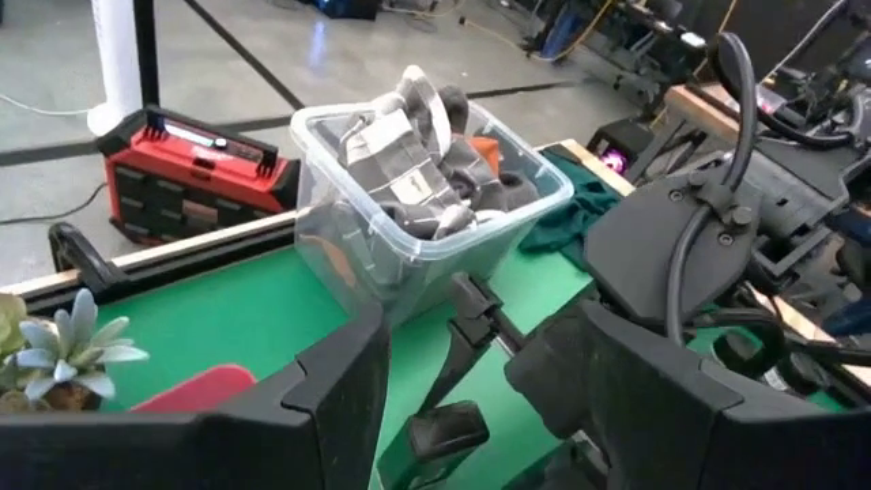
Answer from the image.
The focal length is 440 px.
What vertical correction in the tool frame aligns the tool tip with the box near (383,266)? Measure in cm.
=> It's 8.3 cm down.
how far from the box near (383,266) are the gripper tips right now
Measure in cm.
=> Around 26.4 cm, I'd say.
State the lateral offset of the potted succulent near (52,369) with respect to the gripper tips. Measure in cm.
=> Approximately 22.2 cm to the left.
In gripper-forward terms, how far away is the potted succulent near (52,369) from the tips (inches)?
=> 4.1 in ahead.
